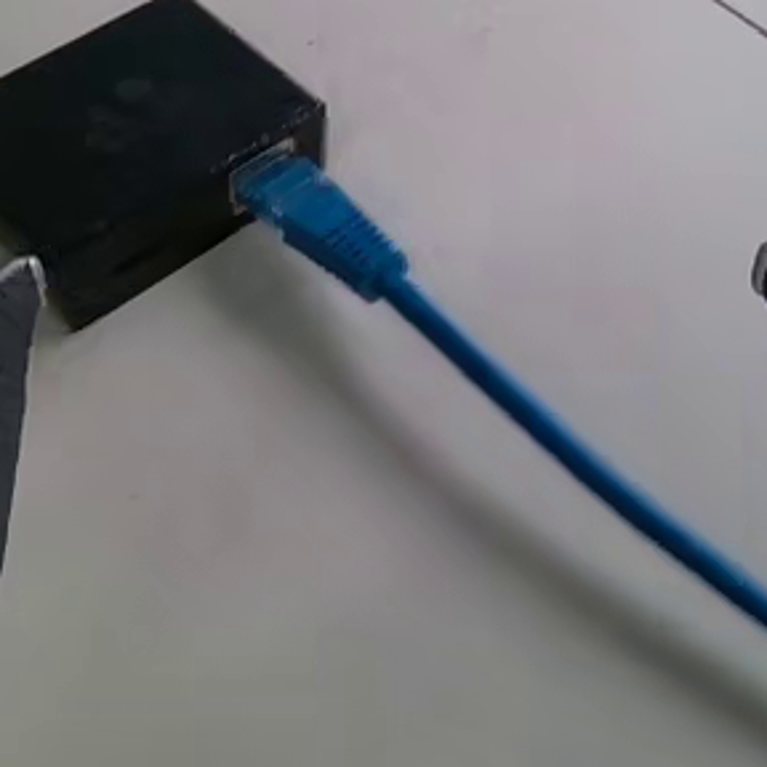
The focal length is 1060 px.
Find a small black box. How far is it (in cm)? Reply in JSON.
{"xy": [94, 158], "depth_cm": 18.2}
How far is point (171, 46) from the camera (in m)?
0.20
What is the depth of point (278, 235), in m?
0.19
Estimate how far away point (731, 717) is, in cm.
13.7
